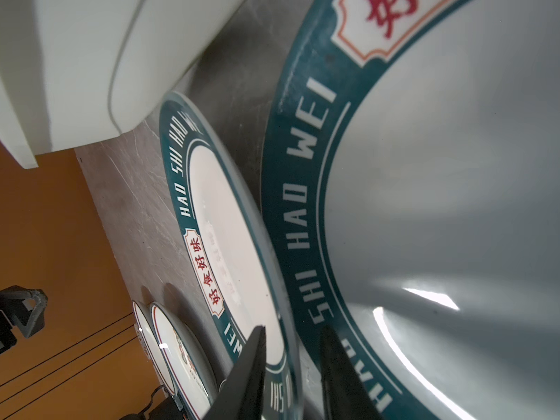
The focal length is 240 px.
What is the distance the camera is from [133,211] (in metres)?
0.386

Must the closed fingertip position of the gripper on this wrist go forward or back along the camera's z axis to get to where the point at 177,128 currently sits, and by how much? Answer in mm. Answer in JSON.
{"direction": "forward", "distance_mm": 46}

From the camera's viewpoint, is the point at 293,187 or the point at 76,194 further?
the point at 76,194

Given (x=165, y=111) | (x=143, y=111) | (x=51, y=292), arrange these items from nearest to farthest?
(x=165, y=111)
(x=143, y=111)
(x=51, y=292)

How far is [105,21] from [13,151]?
0.407 feet

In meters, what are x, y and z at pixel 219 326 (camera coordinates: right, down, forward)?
(-0.052, 0.093, 0.210)

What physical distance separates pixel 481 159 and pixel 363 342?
84mm

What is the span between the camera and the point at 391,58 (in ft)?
0.202

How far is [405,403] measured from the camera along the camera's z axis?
9.6 cm

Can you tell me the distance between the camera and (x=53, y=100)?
99 millimetres

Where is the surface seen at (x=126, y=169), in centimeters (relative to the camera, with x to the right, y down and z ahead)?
(-21.8, -5.5, 34.8)

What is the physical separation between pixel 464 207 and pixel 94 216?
0.890m

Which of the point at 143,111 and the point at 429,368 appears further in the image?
the point at 143,111

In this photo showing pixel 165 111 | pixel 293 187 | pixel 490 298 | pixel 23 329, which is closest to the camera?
pixel 490 298

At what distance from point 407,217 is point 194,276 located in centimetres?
24.5

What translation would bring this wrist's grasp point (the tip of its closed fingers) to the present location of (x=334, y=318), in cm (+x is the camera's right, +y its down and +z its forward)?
(2.2, 0.0, 1.7)

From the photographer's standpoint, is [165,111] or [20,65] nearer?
[20,65]

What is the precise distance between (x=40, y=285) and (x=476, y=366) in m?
0.907

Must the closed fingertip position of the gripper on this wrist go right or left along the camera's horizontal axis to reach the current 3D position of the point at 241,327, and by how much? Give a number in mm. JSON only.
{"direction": "left", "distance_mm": 33}

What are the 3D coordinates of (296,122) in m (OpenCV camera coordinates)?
(0.006, -0.031, 0.088)

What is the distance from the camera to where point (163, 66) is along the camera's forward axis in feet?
0.376

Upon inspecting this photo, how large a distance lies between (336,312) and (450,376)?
46mm

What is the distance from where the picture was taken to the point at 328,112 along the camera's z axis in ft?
0.264

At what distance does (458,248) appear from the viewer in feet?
0.235

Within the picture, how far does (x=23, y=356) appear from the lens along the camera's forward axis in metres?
0.634

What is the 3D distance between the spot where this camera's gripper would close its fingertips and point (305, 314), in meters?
0.024

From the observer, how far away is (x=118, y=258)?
0.691m
